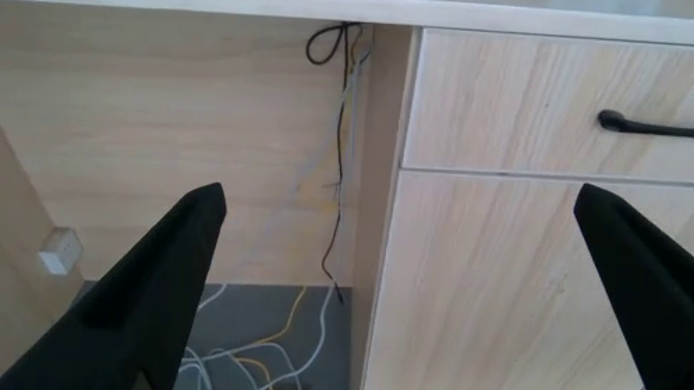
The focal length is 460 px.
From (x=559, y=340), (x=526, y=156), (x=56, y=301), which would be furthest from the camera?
(x=56, y=301)

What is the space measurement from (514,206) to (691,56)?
0.181 m

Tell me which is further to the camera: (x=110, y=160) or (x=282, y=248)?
(x=282, y=248)

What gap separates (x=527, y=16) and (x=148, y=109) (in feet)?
2.694

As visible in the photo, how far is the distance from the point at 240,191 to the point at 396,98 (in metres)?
0.732

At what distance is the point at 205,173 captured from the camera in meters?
1.055

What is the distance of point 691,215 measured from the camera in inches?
17.51

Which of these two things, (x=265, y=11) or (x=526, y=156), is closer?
(x=265, y=11)

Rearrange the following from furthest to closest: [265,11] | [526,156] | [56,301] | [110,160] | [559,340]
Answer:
[56,301] → [110,160] → [559,340] → [526,156] → [265,11]

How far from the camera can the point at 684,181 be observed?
41.8 centimetres

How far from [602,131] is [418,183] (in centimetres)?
16.1

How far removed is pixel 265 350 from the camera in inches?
45.46

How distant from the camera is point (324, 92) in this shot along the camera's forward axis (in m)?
0.918

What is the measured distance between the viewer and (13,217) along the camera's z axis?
1032 mm

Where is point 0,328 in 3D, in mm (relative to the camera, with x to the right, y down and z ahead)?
(-734, 284, 1012)

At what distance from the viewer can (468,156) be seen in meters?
0.403

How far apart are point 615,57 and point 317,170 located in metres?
0.748

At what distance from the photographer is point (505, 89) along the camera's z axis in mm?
361

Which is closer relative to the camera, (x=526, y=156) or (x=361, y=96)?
(x=526, y=156)

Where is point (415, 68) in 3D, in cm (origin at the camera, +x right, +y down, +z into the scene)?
(5.3, -9.5, 35.6)

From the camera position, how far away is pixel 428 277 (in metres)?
0.517

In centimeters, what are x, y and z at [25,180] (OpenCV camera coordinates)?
(-71.0, -3.1, 106.7)

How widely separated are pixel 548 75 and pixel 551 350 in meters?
0.426
